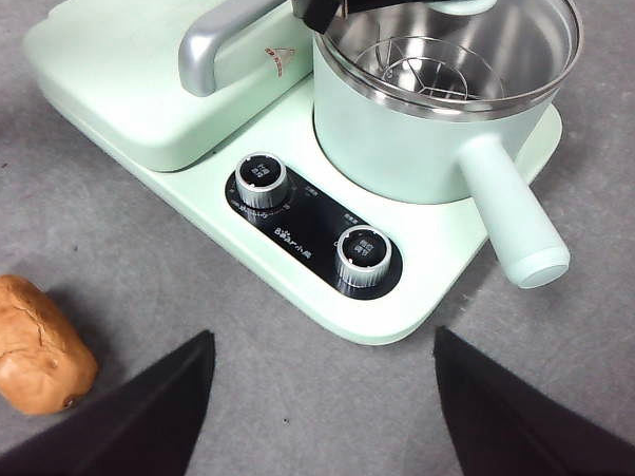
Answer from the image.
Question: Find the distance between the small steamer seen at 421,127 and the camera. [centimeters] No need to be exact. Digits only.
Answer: 26

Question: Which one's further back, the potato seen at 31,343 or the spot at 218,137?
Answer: spot at 218,137

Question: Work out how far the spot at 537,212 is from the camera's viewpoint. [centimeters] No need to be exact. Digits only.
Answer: 24

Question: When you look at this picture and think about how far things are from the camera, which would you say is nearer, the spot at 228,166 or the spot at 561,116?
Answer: spot at 228,166

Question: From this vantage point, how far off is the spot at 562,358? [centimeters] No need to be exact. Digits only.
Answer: 33

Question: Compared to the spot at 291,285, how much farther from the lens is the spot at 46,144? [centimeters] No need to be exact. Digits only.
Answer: 13

